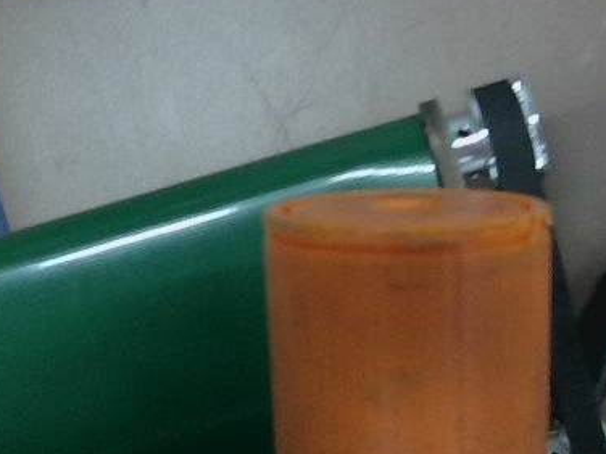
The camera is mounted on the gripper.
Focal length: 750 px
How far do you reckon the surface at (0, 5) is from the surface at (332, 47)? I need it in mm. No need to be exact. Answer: roughly 121 mm
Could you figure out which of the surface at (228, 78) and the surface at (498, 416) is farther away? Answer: the surface at (228, 78)
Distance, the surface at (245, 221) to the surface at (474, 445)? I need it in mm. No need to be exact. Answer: roughly 95 mm
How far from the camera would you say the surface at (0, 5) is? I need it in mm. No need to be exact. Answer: roughly 275 mm
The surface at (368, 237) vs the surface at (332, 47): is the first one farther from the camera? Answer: nope
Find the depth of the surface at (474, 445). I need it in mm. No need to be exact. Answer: roughly 115 mm
